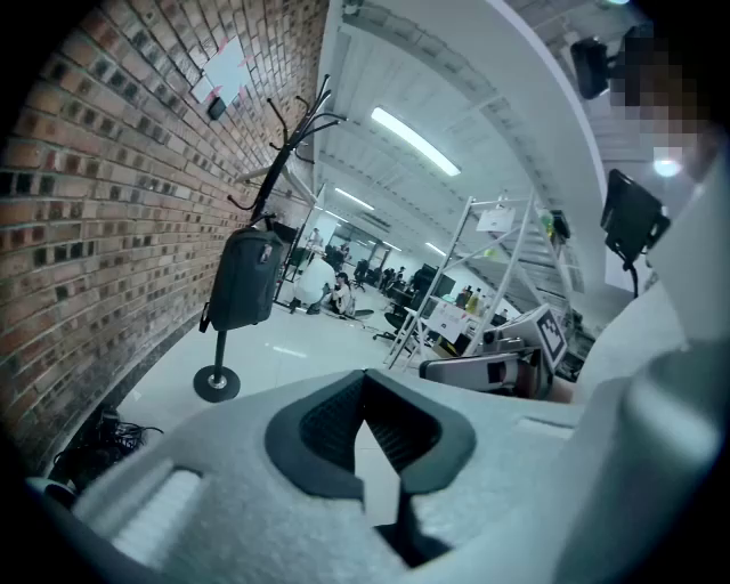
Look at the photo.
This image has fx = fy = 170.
Q: How far into the scene is the bag, counting from the camera?
A: Close to 1.9 feet.
Q: Determine whether point 324,333 or point 350,168 is closer to the camera.
A: Point 324,333 is nearer.
Q: what depth is point 462,192 at
A: 8.1 feet from the camera.
